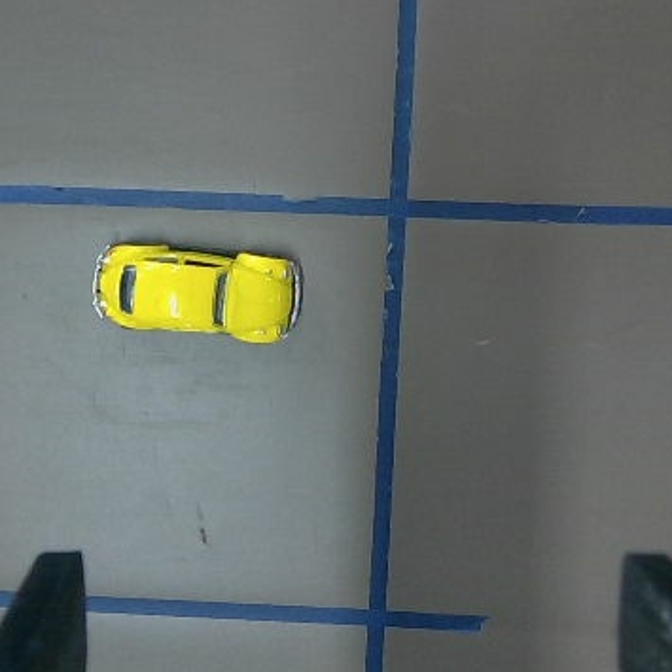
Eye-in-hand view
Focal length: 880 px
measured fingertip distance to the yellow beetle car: 31.3 centimetres
